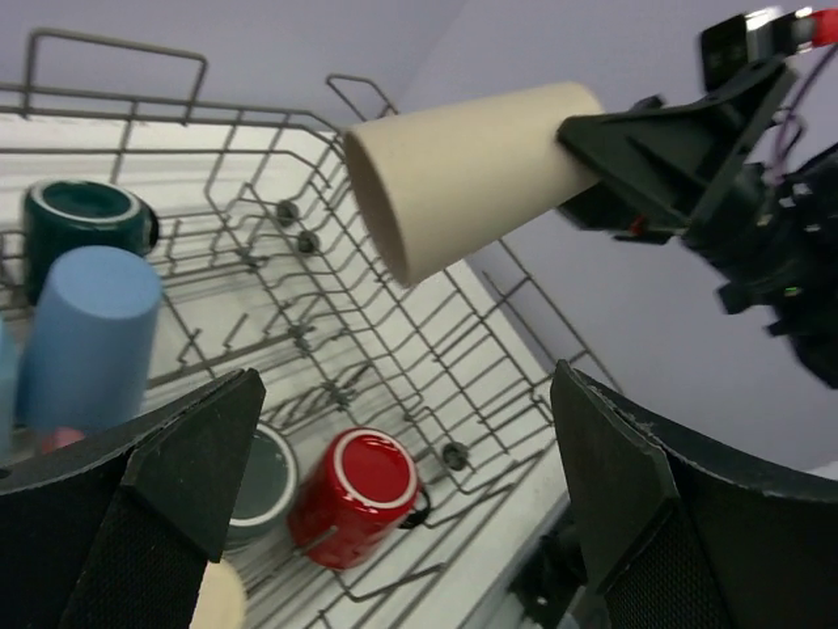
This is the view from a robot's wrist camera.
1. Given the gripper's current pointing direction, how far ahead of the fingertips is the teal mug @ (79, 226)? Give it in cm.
21.4
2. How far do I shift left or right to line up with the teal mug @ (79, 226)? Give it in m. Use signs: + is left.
0.242
